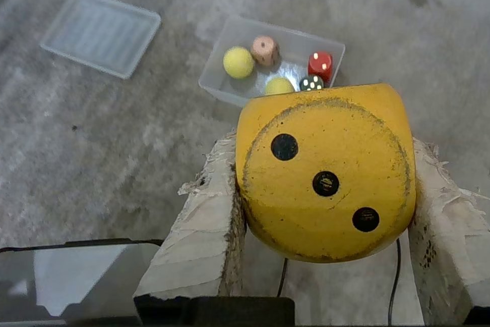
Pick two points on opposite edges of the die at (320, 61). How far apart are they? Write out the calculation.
Real span ≈ 5.3 cm
Endpoints: (320, 51), (320, 76)
Apparent span = 76 - 51 = 25 px
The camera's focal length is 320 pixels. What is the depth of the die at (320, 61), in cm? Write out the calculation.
Distance = focal length · real span / apparent span = 320 · 5.3 / 25 = 67.8 cm
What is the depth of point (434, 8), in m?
0.731
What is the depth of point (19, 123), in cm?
76.0
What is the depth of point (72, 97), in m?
0.763
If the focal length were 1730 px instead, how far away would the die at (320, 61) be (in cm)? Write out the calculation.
Distance = focal length · real span / apparent span = 1730 · 5.3 / 25 = 366.8 cm
